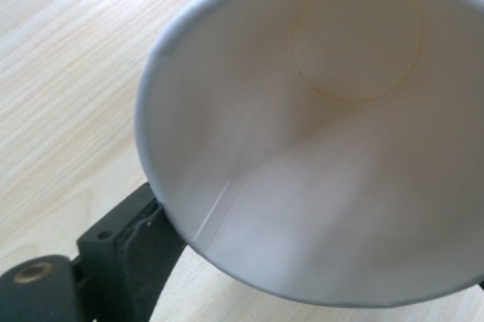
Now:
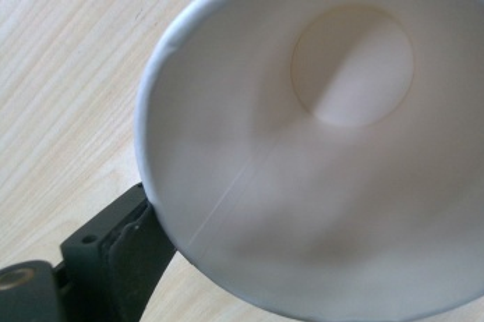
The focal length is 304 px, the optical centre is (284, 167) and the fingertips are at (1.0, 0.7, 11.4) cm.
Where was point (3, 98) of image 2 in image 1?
out of view
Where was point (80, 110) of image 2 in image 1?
[63, 136]
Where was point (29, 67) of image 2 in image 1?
[23, 101]
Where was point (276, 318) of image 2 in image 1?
out of view
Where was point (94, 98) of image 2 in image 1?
[79, 125]
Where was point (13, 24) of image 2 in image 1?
[13, 72]
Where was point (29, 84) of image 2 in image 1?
[20, 114]
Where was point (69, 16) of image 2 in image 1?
[70, 62]
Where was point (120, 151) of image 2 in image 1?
[97, 170]
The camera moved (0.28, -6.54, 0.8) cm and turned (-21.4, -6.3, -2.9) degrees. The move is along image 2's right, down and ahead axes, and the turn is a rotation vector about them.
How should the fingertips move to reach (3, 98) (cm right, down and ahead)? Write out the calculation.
In image 1: out of view, so can't triangulate
Depth by eye ≈ 17.9 cm
Right of the camera ≈ -16.7 cm
Down from the camera ≈ -4.1 cm
Offset = (right, down, depth) - fingertips = (-16.7, -4.1, 17.9) - (1.0, 0.7, 11.4) = (-17.7, -4.8, 6.5) cm
If I closed now, would that point be between the fingertips? no
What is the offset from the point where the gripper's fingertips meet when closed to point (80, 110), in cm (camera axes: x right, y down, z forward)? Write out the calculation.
In image 1: (63, 136)
Lens distortion: small
Without the rotation = (63, 136) rotated by (21.4, 6.3, 2.9) degrees = (93, 6)
Disparity in y = 6 - 110 = -104 px
Pixels from centre = 6 - 167 = -161 px
Depth = (focal length · move down - pixels from centre · move ahead) / disparity = (304 · (-6.54) - (-161) · 0.8) / (-104) = (-1988.16 - (-128.8)) / (-104) = -1859.36 / (-104) = 17.9 cm
Right of the camera ≈ -12.2 cm
Down from the camera ≈ -3.4 cm
Offset = (right, down, depth) - fingertips = (-12.2, -3.4, 17.9) - (1.0, 0.7, 11.4) = (-13.2, -4.1, 6.5) cm
If I closed now, would that point be between the fingertips? no
